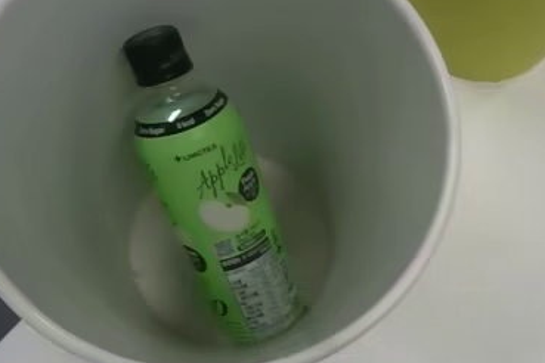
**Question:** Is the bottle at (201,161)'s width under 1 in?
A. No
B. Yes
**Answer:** A. No

